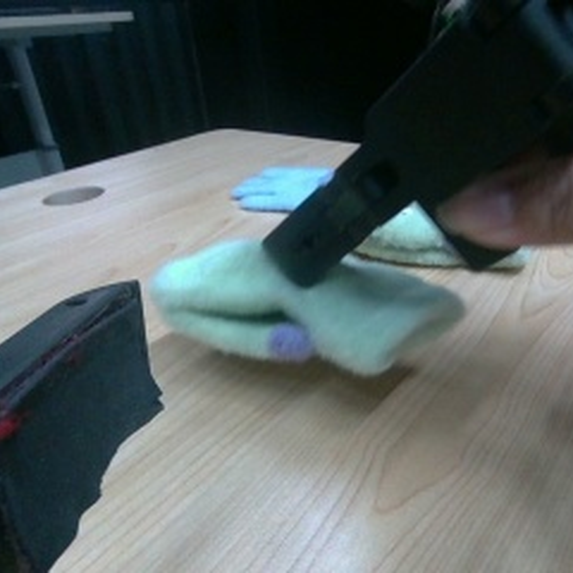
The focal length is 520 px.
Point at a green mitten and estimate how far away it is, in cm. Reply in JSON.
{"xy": [368, 316], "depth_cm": 17.9}
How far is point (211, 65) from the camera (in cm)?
133.1
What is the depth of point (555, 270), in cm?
28.4
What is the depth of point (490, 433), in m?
0.18
